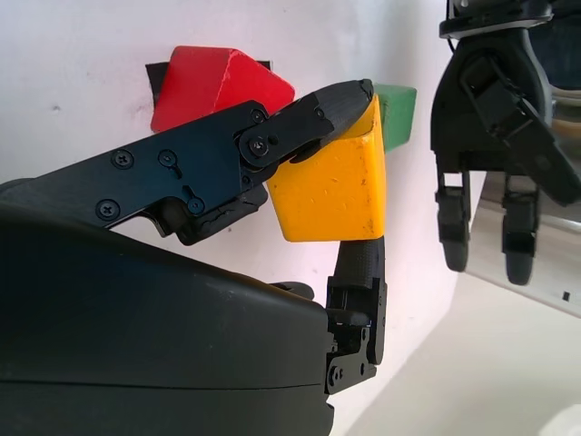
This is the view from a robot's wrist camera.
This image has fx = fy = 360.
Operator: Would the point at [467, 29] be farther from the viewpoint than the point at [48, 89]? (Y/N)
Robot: Y
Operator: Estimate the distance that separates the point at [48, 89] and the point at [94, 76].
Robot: Approx. 2.0 centimetres
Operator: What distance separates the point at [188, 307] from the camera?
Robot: Approx. 6.2 centimetres
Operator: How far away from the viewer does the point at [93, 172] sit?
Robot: Approx. 6.9 centimetres
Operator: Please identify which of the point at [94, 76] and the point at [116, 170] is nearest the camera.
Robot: The point at [116, 170]
